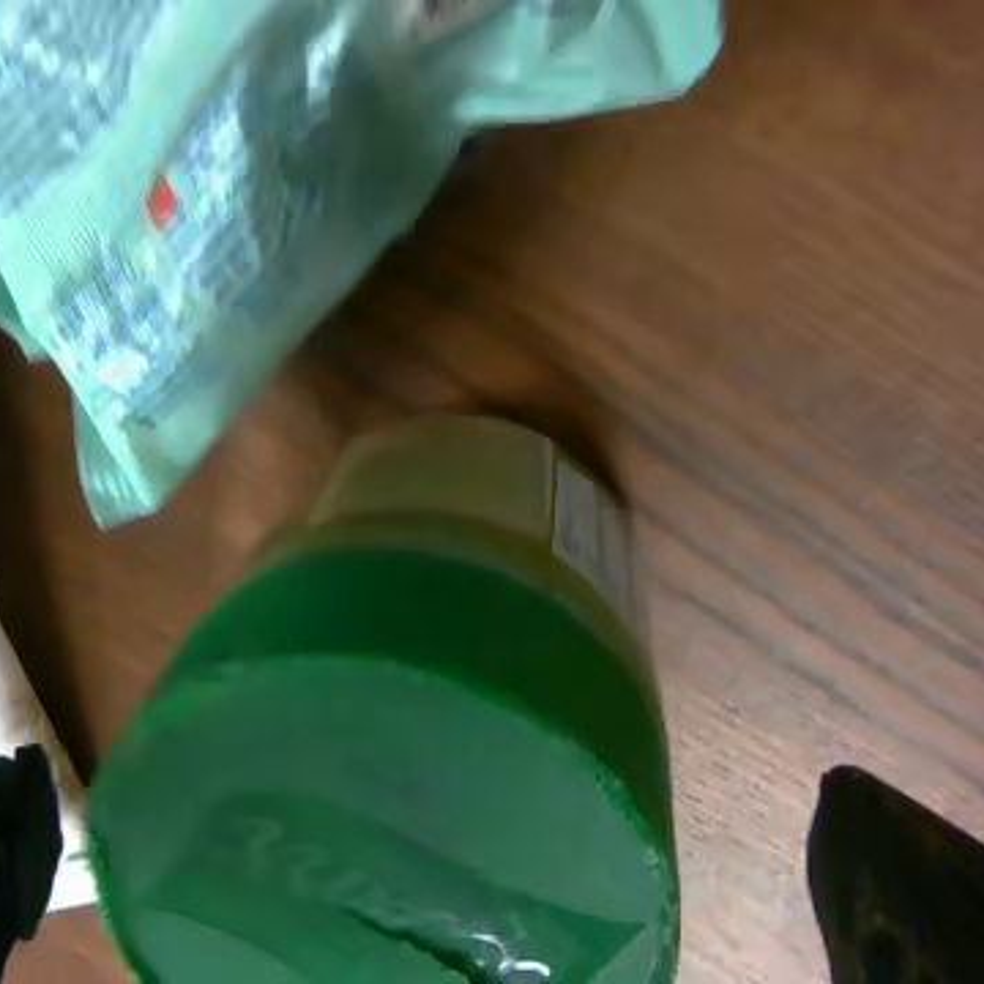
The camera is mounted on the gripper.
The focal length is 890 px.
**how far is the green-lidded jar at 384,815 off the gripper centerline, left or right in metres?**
left: 0.002 metres

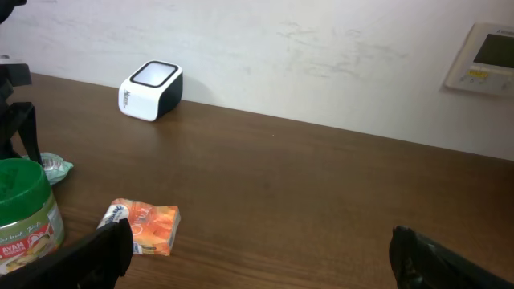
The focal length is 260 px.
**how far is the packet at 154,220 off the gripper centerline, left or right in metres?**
left: 0.107 metres

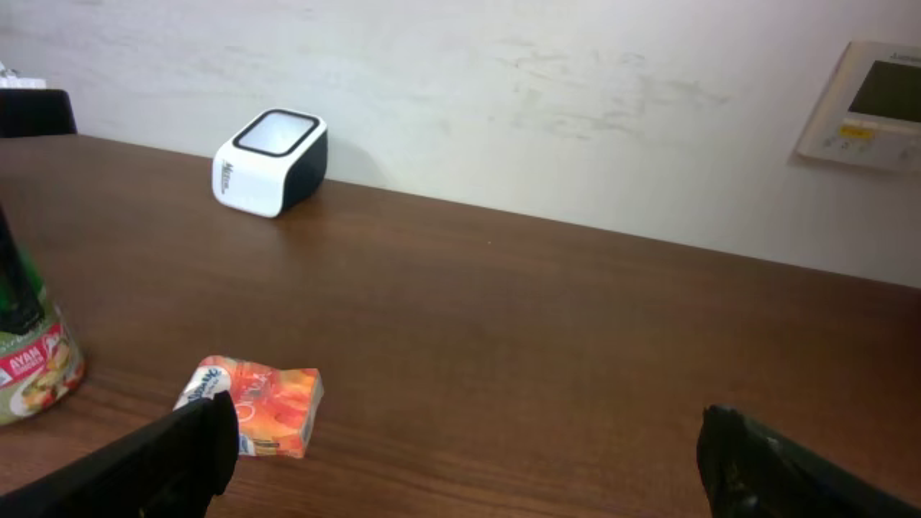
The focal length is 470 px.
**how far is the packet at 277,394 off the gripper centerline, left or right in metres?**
left: 0.107 metres

